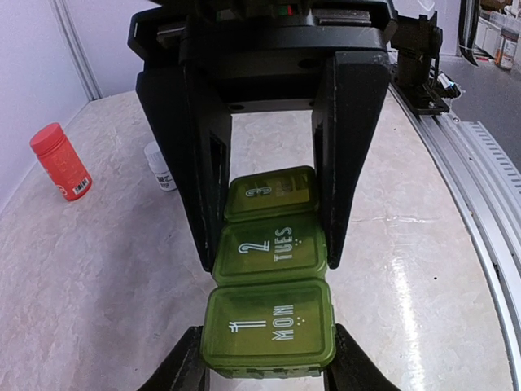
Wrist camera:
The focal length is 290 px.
> If this photo were printed as a transparency, would the metal rail at pixel column 480, row 212 appear on the right or left when viewed face-down?
Left.
> Which vertical line of a 3x3 composition grid lies farther from the red bottle at pixel column 59, row 160: right or left?
Right.
> With the picture turned half a revolution, where would the metal rail at pixel column 480, row 212 lie relative to the gripper, right or left?
Left.
> The red bottle at pixel column 59, row 160 gets reached by a sideways scan starting at the image centre if the scan goes which way, right or left?
Left.
